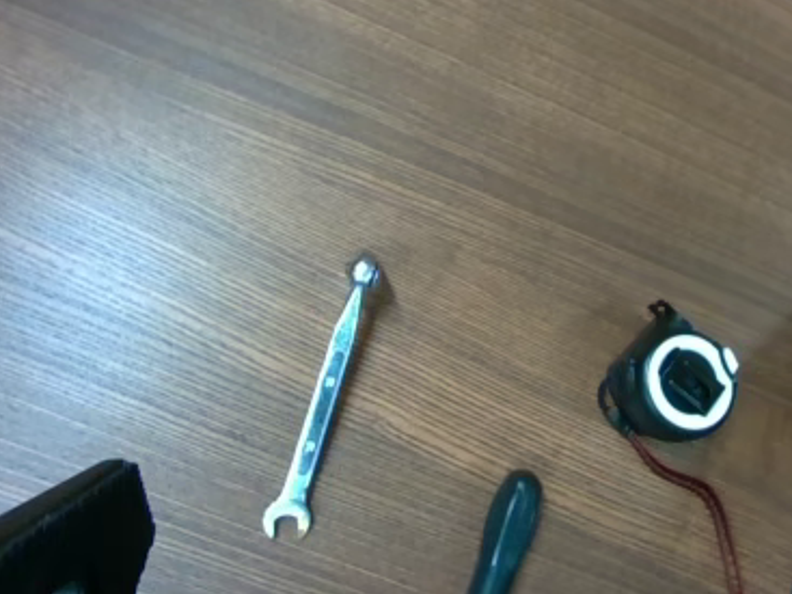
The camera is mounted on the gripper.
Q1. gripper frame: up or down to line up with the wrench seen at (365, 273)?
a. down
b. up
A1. a.

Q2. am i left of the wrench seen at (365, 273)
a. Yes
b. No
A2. b.

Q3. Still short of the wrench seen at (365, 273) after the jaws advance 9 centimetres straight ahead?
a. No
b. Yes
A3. b.

